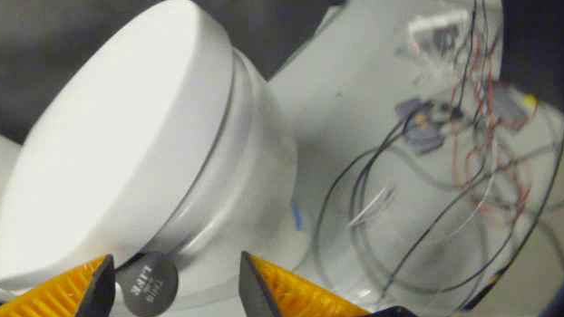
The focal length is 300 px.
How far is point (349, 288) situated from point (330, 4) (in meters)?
0.844

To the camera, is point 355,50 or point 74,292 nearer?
point 74,292

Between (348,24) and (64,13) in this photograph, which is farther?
(348,24)

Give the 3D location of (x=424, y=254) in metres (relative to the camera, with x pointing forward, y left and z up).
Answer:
(0.379, -0.222, -0.155)

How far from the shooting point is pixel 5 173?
336 mm

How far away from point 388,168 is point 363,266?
184 millimetres

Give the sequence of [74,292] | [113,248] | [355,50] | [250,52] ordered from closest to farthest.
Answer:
1. [74,292]
2. [113,248]
3. [355,50]
4. [250,52]

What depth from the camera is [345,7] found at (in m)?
0.767

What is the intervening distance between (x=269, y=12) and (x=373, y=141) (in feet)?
1.543

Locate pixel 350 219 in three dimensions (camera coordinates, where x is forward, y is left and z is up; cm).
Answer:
(47.1, -11.7, -11.1)

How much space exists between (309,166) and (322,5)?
57.2 centimetres

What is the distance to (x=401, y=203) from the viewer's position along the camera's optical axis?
44.4 centimetres

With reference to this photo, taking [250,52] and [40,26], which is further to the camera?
[250,52]

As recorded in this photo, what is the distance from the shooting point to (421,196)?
1.419ft

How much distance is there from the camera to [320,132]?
0.597m

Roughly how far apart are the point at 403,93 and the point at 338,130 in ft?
0.518

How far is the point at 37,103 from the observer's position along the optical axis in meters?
0.518

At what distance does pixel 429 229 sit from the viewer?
39.8cm

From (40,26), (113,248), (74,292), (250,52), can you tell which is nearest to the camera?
(74,292)

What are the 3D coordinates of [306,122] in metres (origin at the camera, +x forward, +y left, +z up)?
(0.629, -0.055, 0.085)

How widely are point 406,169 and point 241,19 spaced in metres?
0.559

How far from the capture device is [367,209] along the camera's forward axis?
18.29 inches

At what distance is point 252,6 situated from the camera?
2.208ft
